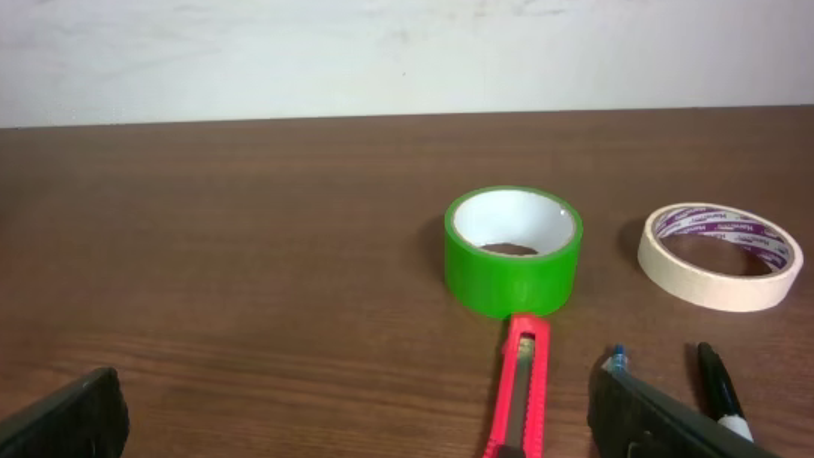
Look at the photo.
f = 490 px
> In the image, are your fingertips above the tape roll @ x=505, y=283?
no
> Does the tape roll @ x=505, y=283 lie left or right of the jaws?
right
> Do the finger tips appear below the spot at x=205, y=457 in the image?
no
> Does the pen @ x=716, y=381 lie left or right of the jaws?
right
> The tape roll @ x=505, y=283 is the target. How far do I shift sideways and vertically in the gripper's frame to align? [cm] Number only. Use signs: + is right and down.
8.9, 9.6
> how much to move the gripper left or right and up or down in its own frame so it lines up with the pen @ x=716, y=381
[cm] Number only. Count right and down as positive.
19.0, 12.0
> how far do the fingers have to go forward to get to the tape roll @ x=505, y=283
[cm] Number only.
19.0
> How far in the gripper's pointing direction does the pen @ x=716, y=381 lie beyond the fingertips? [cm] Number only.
12.9
